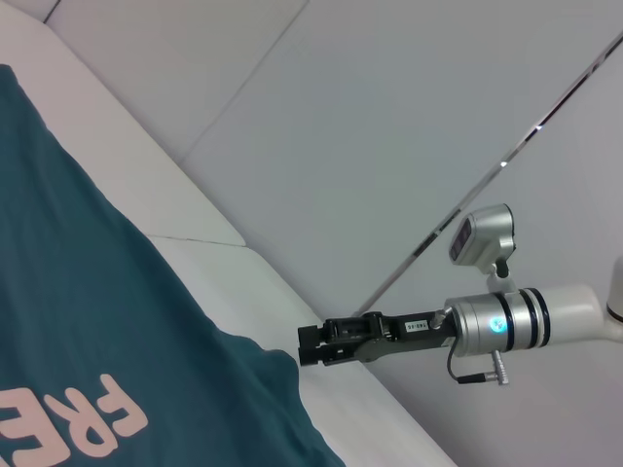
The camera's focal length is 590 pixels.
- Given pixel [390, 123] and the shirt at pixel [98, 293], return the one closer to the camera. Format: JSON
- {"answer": "shirt at pixel [98, 293]"}
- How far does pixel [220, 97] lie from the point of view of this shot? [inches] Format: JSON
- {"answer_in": 36.6}
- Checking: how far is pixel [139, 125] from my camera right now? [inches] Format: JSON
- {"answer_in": 38.0}
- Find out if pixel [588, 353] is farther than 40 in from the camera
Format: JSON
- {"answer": false}
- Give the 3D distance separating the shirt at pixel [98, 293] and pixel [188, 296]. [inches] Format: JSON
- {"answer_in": 3.7}
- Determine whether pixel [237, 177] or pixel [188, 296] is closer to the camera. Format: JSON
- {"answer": "pixel [188, 296]"}
